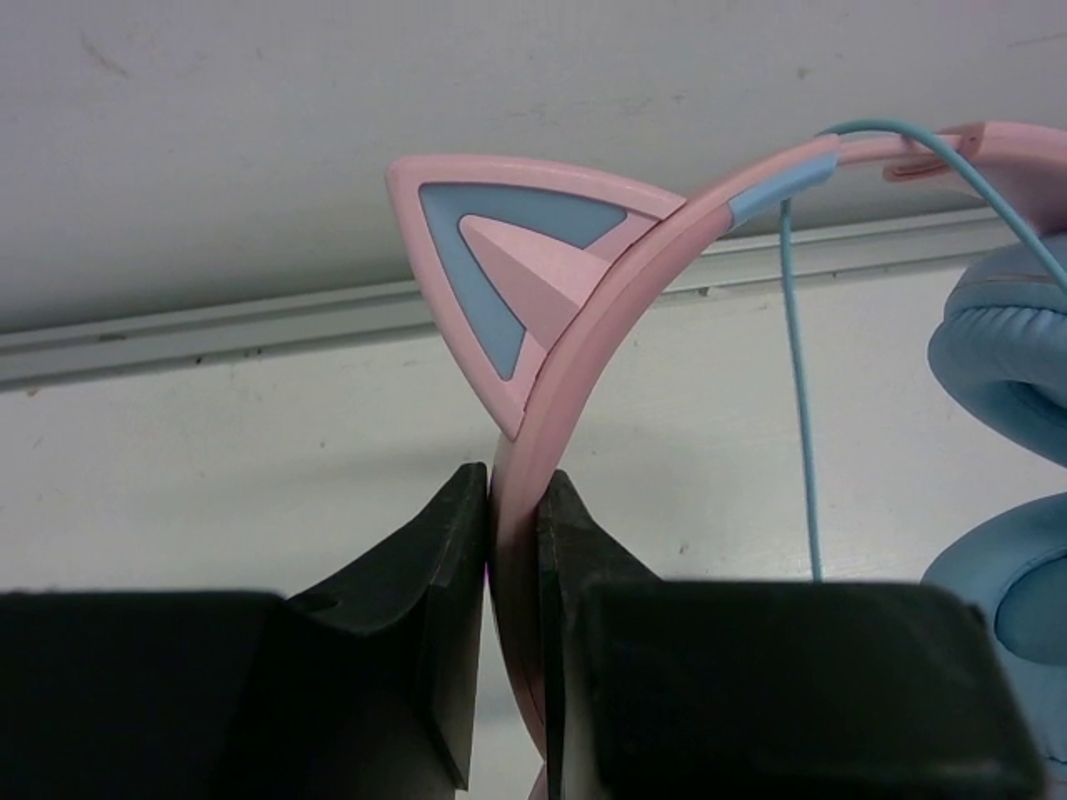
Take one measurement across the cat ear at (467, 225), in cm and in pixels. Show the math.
Real size ≈ 4.1 cm
Edge pixels: (390, 169), (580, 307)
Size in the image = √((580 − 390)² + (307 − 169)²) = 235 px
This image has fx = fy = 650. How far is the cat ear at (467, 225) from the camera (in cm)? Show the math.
Depth = focal length × real size ÷ size in the image = 650 × 4.1 ÷ 235 = 11.3 cm
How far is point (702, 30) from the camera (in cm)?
36.1
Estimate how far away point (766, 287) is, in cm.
51.1
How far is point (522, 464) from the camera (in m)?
0.12
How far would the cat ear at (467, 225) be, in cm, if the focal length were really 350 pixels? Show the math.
Depth = focal length × real size ÷ size in the image = 350 × 4.1 ÷ 235 = 6.1 cm
